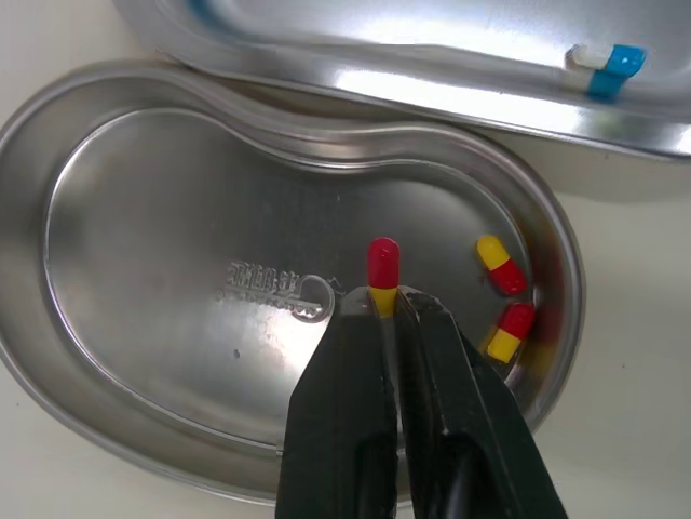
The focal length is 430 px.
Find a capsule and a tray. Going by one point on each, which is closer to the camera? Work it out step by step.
Capsule: pixel (504, 273), depth ≈ 13.0 cm
Tray: pixel (188, 224), depth ≈ 15.0 cm
Depths: 13.0 < 15.0
Closer to the camera: capsule
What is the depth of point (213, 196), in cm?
14.8
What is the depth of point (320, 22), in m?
0.141
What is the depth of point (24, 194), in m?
0.143
